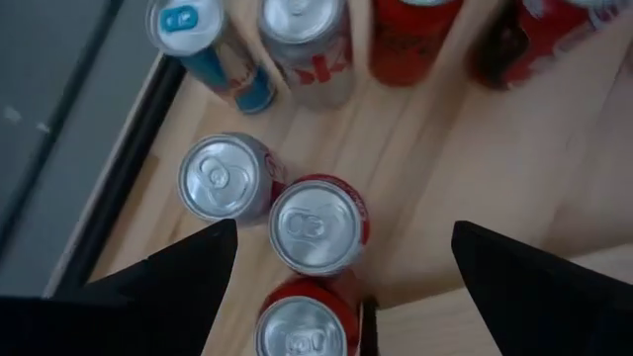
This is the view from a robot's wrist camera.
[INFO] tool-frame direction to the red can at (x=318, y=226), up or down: down
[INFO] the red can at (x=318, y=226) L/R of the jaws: left
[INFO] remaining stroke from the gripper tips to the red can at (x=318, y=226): 64 mm
